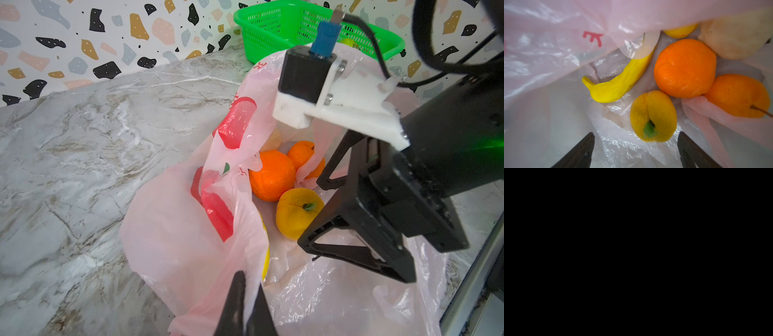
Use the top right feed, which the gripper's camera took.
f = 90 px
To point the jaws dead-on at the yellow-orange peach at column 654, row 116, how much should they move horizontally and vertically in the gripper's own frame? [centimeters]
Answer: 2.2cm right and 0.6cm up should do it.
How far laterally do the gripper fingers have to travel to be aligned with the curved yellow banana at column 617, row 85? [centimeters]
Answer: I'd say 2.6cm left.
Robot, how far forward along the gripper's axis is the yellow-orange peach at column 654, row 116 from your fingertips? [centimeters]
Answer: 1.9cm or so.
How far should the end effector advance along its axis to be level with the curved yellow banana at column 617, row 85? [centimeters]
Answer: I'd say 6.0cm.
From the hand camera, give the curved yellow banana at column 617, row 85's vertical offset from the gripper centerline. [centimeters]
Answer: 2.2cm up relative to the gripper axis.
